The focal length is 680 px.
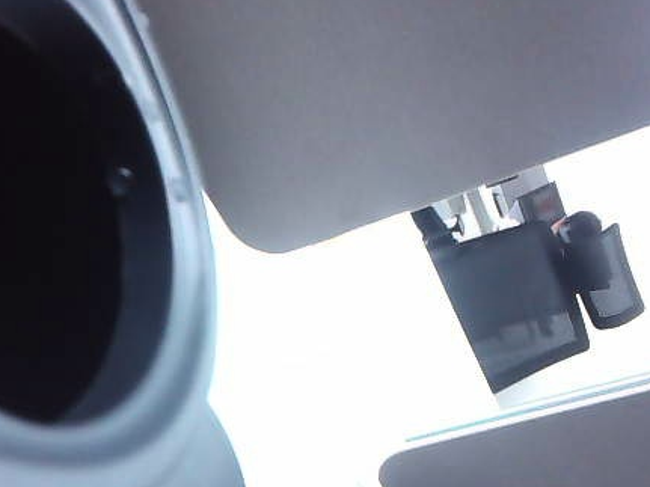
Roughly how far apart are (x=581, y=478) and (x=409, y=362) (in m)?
0.37

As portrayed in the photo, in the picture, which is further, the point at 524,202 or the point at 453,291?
the point at 524,202

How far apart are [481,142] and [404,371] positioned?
50.6 centimetres

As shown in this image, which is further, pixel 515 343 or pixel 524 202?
pixel 524 202

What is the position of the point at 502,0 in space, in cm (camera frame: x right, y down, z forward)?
(9.1, -12.4, 36.2)

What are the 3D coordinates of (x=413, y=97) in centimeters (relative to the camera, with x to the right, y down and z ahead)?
(5.0, -8.2, 39.3)

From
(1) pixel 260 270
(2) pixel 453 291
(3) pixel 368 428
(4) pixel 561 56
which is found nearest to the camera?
(4) pixel 561 56

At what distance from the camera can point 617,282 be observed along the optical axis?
191.3cm

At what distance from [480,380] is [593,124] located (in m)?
1.04

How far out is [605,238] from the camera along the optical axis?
1.88 m

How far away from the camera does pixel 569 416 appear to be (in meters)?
0.51

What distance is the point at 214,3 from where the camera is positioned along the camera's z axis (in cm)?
37.6

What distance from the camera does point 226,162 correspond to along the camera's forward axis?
425 mm

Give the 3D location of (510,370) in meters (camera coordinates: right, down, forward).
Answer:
(0.517, 0.354, 1.933)

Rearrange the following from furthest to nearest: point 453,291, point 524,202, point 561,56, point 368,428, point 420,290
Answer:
point 524,202 > point 453,291 > point 420,290 > point 368,428 > point 561,56

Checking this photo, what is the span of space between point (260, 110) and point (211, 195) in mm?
67

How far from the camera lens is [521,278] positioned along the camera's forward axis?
190.8cm

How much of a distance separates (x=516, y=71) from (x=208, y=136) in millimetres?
180

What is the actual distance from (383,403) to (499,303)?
4.097ft

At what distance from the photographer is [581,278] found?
1919 millimetres

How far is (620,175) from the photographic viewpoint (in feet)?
13.48

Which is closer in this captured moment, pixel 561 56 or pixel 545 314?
pixel 561 56

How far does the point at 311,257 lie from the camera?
67.4cm
